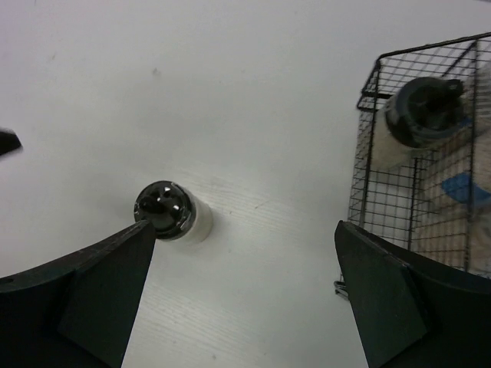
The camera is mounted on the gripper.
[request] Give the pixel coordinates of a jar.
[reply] (165, 211)
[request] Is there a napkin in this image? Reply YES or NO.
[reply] NO
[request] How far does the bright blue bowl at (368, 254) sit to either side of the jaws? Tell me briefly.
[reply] The camera can't see the bright blue bowl from here.
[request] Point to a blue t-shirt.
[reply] I can't spot any blue t-shirt.
